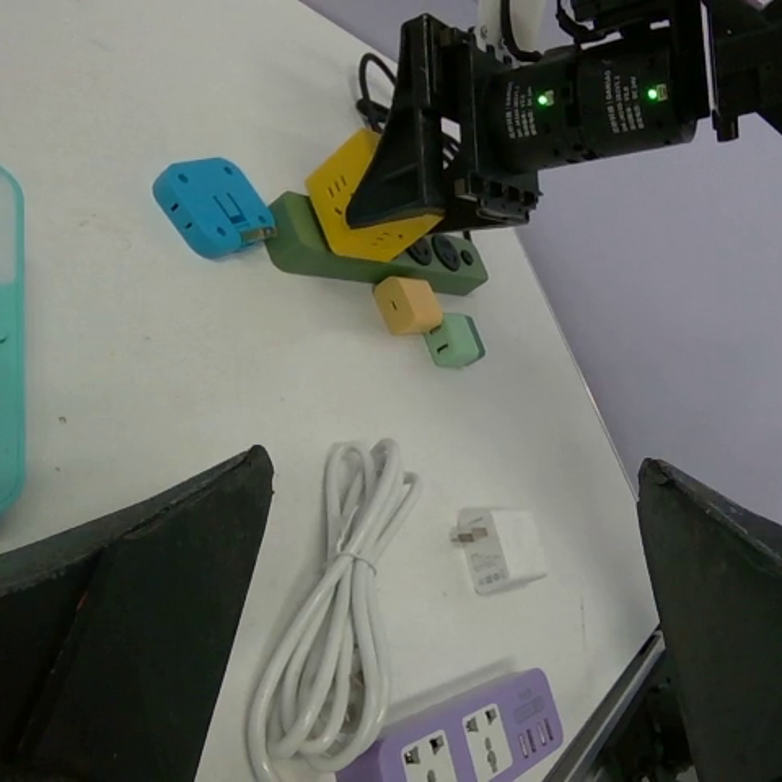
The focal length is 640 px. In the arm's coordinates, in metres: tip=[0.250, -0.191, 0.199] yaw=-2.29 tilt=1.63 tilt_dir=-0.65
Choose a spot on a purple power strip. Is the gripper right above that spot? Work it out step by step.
Purple power strip: at (465, 742)
Spot straight below the gripper: (75, 667)
Offset right in the image ~ 0.189 m
Offset up in the image ~ 0.014 m (as if seen from straight overhead; perspective puts the point's pixel below the landing spot)
Image right, in the arm's axes = (cos(yaw), sin(yaw)) = (cos(-2.29), sin(-2.29)) = (-0.659, -0.752)
Image up, in the arm's axes = (-sin(yaw), cos(yaw)) = (0.752, -0.659)
Move = offset right * image right + offset up * image up = 0.189 * (-0.659, -0.752) + 0.014 * (0.752, -0.659) = (-0.114, -0.151) m
Target = tip + move = (0.250, -0.191) + (-0.114, -0.151) = (0.136, -0.342) m
Distance to move = sqrt((-0.114)**2 + (-0.151)**2) = 0.189 m
Lined up (within 0.02 m)? 0.189 >= 0.02, so no
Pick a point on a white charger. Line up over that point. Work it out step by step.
White charger: at (499, 548)
Spot straight below the gripper: (75, 667)
Offset right in the image ~ 0.215 m
Offset up in the image ~ 0.143 m
Image right, in the arm's axes = (cos(yaw), sin(yaw)) = (cos(-2.29), sin(-2.29)) = (-0.659, -0.752)
Image up, in the arm's axes = (-sin(yaw), cos(yaw)) = (0.752, -0.659)
Move = offset right * image right + offset up * image up = 0.215 * (-0.659, -0.752) + 0.143 * (0.752, -0.659) = (-0.034, -0.256) m
Target = tip + move = (0.250, -0.191) + (-0.034, -0.256) = (0.216, -0.447) m
Distance to move = sqrt((-0.034)**2 + (-0.256)**2) = 0.258 m
Already lined up (within 0.02 m)? 0.258 >= 0.02, so no
